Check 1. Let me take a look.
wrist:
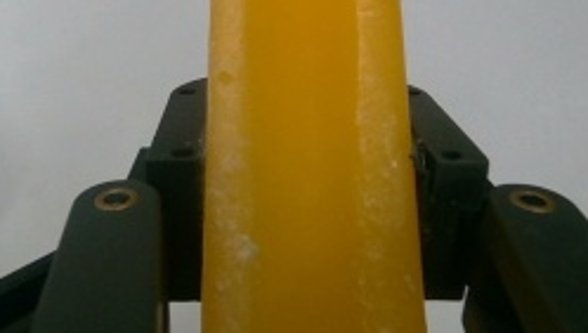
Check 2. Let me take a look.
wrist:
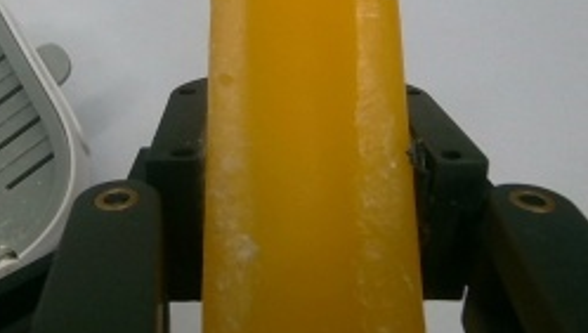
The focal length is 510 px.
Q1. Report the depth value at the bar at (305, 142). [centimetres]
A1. Approximately 8.0 cm.

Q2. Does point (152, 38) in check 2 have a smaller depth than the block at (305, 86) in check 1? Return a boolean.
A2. False

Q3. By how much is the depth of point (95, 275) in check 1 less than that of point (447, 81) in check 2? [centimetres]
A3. 20.6 cm.

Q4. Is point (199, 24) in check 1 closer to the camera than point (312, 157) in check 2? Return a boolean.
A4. False

